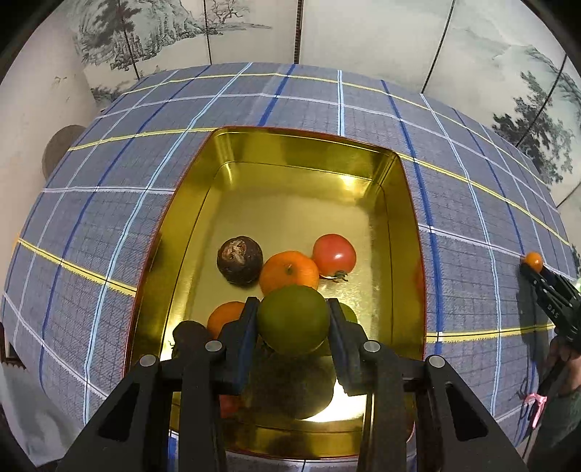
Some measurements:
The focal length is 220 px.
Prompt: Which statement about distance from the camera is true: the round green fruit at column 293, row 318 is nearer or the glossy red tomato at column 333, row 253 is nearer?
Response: The round green fruit is nearer

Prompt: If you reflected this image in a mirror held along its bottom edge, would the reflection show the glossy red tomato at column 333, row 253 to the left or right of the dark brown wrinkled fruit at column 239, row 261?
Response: Right

